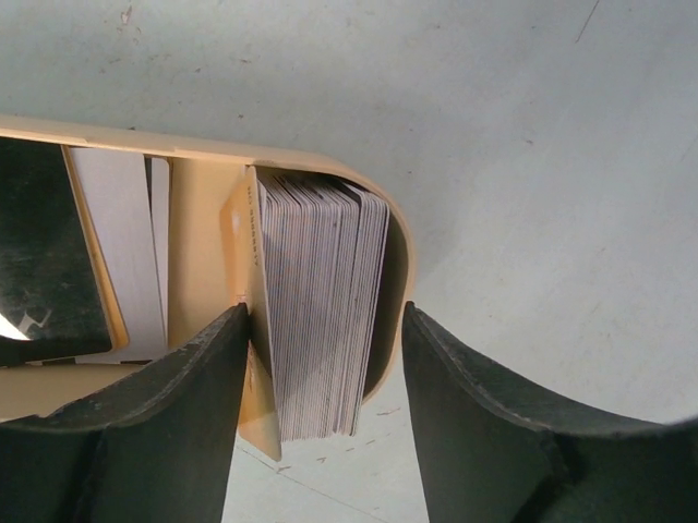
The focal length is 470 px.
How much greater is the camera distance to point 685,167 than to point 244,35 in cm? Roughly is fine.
5
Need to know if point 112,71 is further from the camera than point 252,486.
no
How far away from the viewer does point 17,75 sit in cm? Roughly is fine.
16
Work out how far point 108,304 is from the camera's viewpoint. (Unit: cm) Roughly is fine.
18
